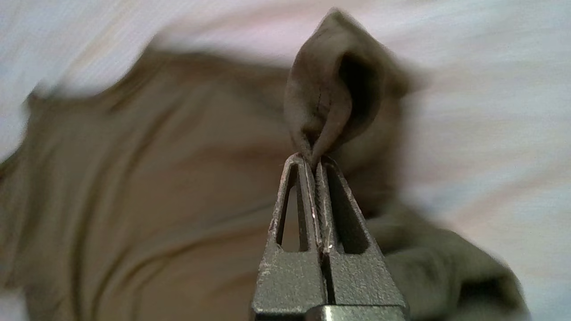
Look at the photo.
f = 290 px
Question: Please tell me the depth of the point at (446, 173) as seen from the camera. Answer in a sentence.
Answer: The camera is 21.0cm from the point at (446, 173).

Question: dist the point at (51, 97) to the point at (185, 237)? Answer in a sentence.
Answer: The distance is about 26.7cm.

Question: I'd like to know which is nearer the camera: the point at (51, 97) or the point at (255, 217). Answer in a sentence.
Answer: The point at (255, 217) is nearer.

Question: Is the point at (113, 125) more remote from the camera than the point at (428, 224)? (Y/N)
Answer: Y

